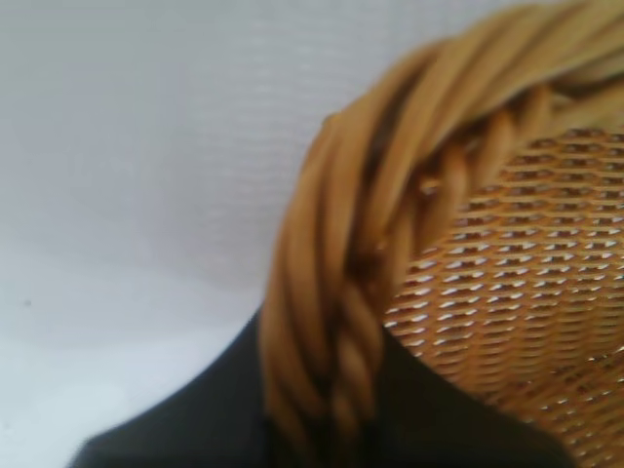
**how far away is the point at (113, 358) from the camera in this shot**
8.4 in

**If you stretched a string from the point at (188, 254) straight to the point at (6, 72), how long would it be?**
3.5 in

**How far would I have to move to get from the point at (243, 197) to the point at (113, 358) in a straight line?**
3.4 in

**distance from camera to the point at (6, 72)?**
6.4 in

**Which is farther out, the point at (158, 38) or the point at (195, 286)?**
The point at (195, 286)

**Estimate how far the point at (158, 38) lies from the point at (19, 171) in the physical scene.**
2.6 in

